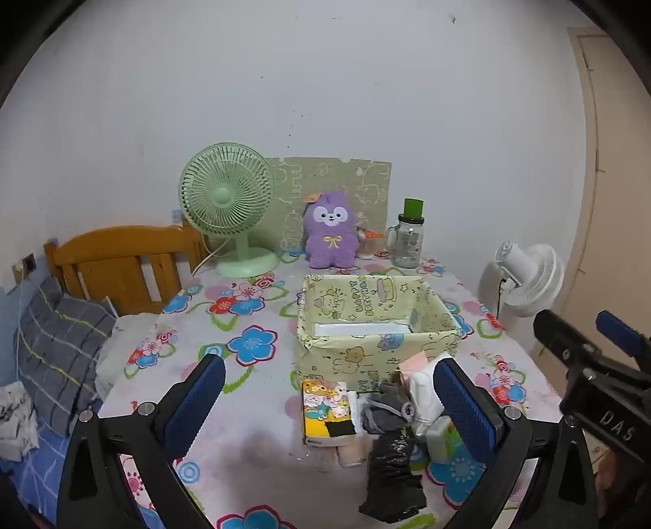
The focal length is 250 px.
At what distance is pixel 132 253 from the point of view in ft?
2.199

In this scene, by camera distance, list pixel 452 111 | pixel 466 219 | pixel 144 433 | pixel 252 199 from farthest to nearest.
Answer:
pixel 466 219
pixel 452 111
pixel 252 199
pixel 144 433

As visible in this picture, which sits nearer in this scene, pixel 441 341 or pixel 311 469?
pixel 311 469

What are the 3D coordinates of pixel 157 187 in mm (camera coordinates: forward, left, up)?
(616, 543, 306)

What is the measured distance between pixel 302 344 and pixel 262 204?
0.361 meters

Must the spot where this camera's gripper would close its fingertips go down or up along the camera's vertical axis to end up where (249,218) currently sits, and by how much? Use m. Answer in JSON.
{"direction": "up", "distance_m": 0.176}

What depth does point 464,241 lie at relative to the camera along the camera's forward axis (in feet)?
2.617

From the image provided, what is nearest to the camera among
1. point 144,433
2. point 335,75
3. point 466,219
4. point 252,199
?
point 144,433

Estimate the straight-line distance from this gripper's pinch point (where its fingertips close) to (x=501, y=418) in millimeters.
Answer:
92

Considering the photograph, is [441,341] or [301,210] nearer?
[441,341]

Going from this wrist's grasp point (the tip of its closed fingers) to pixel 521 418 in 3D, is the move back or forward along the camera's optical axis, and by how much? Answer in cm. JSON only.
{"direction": "back", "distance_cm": 7.5}

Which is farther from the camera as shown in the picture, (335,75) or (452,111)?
(452,111)

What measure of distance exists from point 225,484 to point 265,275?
488 millimetres

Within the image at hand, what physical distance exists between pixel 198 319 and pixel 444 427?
438 millimetres

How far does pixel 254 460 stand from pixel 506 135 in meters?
1.097

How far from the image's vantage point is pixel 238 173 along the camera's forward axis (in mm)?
448

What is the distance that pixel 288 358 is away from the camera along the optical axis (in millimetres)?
360

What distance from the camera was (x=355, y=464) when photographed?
20.5 centimetres

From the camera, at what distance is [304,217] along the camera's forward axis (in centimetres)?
66.3

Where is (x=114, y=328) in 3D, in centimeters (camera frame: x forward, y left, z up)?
(53.6, 63.7, -13.2)

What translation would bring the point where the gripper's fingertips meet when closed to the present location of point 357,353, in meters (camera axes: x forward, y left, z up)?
(0.132, -0.032, -0.041)

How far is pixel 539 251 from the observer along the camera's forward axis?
65.9 centimetres

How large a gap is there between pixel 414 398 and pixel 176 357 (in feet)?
1.151

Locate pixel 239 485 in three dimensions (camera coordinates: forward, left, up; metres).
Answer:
(0.181, 0.091, -0.205)

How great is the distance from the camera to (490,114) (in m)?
0.578

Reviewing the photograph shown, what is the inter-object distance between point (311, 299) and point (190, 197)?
351 millimetres

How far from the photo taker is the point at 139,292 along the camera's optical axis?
29.36 inches
